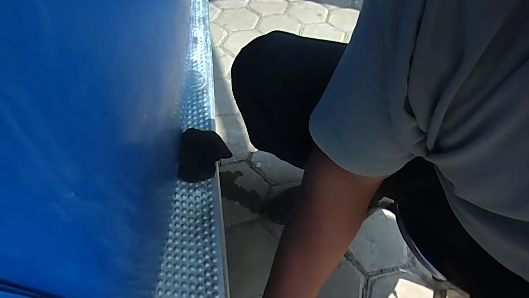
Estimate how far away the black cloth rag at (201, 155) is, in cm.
74.0
